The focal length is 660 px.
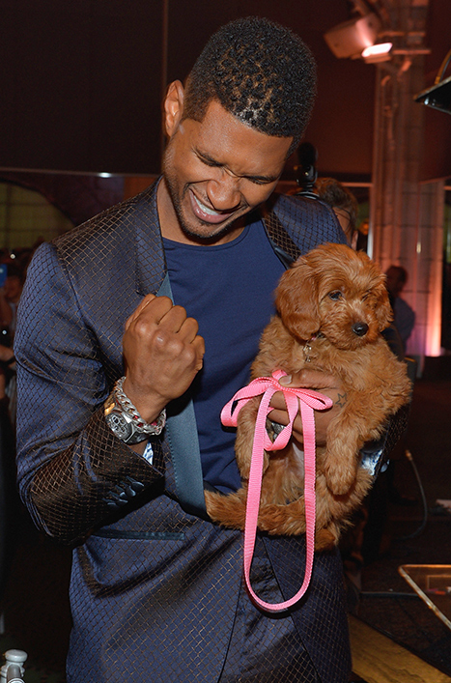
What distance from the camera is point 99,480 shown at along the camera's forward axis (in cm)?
141

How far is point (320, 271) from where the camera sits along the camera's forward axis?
2.26 meters

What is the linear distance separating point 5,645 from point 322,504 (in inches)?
125

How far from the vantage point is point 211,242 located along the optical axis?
1.82 m

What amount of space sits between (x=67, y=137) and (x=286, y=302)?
35.2 feet

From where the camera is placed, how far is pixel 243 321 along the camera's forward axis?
187 centimetres

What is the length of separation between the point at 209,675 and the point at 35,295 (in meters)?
0.98

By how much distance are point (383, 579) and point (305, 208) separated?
185 inches

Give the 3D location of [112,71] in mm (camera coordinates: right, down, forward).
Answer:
(-1969, -4711, 11531)

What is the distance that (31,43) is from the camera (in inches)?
432

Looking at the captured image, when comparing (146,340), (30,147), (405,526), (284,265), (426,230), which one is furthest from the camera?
(426,230)

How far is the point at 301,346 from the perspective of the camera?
7.69 ft

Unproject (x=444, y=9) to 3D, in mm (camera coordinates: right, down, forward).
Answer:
(4655, -7054, 14055)

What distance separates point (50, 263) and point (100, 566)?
2.46ft

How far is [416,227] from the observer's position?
15.5 m

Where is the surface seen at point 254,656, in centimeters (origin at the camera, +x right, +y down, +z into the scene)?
(7, 76, 160)

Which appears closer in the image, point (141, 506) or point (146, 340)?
point (146, 340)

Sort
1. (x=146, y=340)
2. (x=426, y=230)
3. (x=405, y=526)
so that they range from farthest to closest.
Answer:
(x=426, y=230)
(x=405, y=526)
(x=146, y=340)

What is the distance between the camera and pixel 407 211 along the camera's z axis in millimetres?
15328

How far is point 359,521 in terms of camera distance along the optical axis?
5.38 m

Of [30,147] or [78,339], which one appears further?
[30,147]

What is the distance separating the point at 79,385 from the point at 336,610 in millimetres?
896
